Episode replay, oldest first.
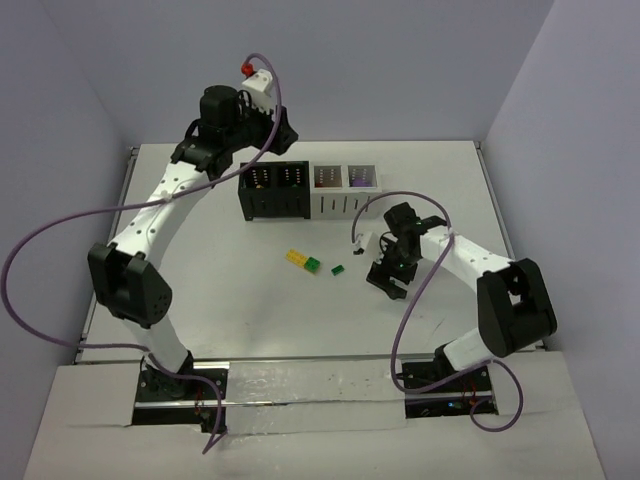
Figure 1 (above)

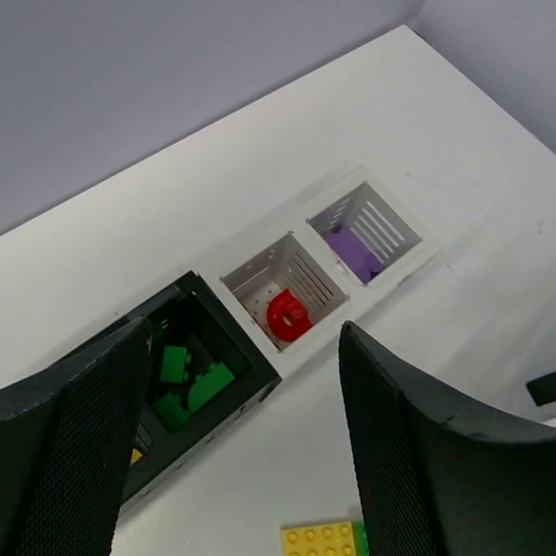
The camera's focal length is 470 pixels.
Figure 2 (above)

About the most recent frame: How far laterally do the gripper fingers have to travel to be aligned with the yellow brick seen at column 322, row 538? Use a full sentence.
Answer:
The side offset from the fingertips to the yellow brick seen at column 322, row 538 works out to 6.0 centimeters right.
